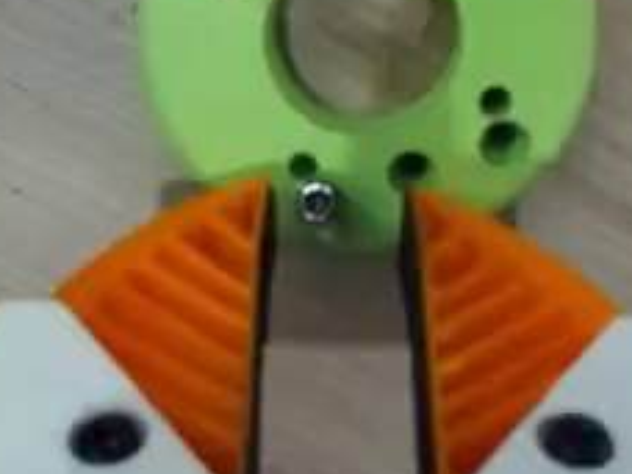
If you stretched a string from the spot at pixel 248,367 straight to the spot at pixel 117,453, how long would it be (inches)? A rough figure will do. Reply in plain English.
The spot at pixel 117,453 lies at a distance from the spot at pixel 248,367 of about 1 in.
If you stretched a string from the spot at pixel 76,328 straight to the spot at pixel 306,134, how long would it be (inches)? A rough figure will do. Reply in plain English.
The spot at pixel 306,134 lies at a distance from the spot at pixel 76,328 of about 3 in.
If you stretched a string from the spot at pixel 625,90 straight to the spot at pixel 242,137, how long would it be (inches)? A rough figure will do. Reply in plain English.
The spot at pixel 242,137 lies at a distance from the spot at pixel 625,90 of about 3 in.
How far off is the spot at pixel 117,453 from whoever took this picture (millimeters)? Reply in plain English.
The spot at pixel 117,453 appears at a camera distance of 141 mm.
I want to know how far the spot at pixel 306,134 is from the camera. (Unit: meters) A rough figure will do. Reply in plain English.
The camera sees the spot at pixel 306,134 at a depth of 0.20 m.
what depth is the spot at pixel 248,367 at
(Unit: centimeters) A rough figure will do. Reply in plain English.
The distance between the lens and the spot at pixel 248,367 is 16 cm.
